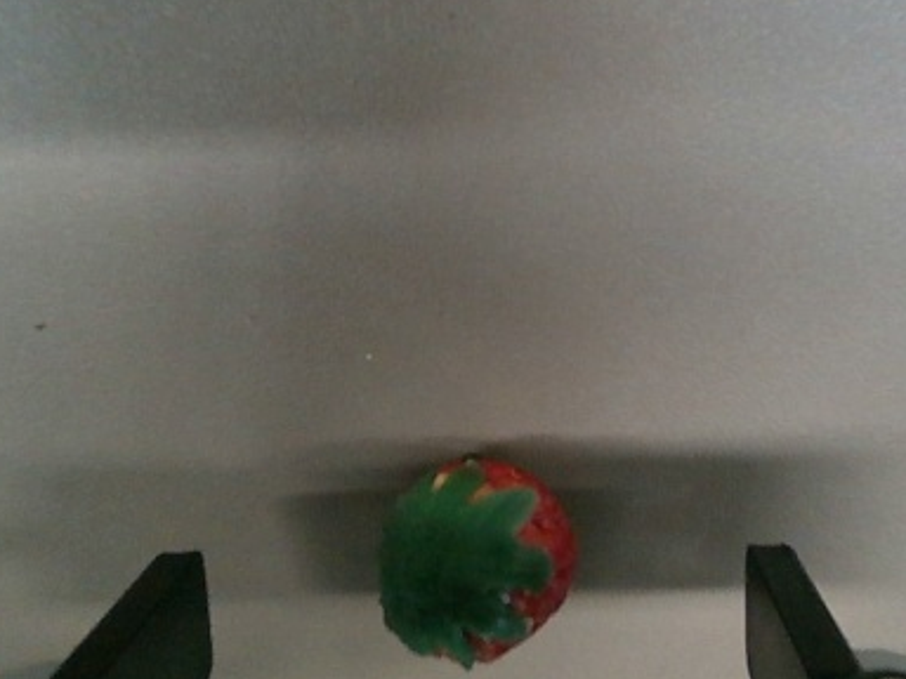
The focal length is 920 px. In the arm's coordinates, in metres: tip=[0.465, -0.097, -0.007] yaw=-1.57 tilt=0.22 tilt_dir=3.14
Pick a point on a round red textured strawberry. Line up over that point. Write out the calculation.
Round red textured strawberry: at (477, 543)
Going straight down, the gripper lands at: (479, 566)
Offset right in the picture ≈ 0.001 m
Offset up in the picture ≈ 0.018 m
Picture right, in the arm's axes = (cos(yaw), sin(yaw)) = (cos(-1.57), sin(-1.57)) = (0.001, -1.000)
Picture up, in the arm's axes = (-sin(yaw), cos(yaw)) = (1.000, 0.001)
Move = offset right × picture right + offset up × picture up = 0.001 × (0.001, -1.000) + 0.018 × (1.000, 0.001) = (0.018, -0.001) m
Target = tip + move = (0.465, -0.097) + (0.018, -0.001) = (0.483, -0.098) m
Distance to move = √(0.018² + (-0.001)²) = 0.018 m
Lined up before moving (within 0.02 m)? 0.018 < 0.02, so yes
